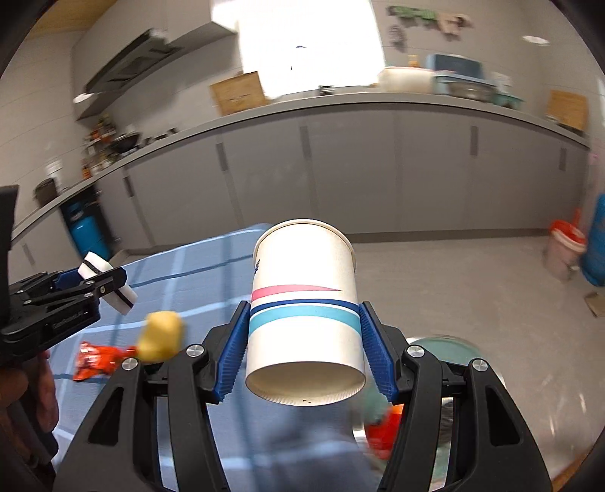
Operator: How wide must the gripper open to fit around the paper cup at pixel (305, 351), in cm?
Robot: Something like 5.0 cm.
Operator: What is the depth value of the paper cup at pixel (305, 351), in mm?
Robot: 82 mm from the camera.
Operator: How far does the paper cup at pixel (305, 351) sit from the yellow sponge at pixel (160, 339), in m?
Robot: roughly 0.227 m
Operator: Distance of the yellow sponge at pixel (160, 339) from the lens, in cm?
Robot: Its depth is about 22.0 cm.
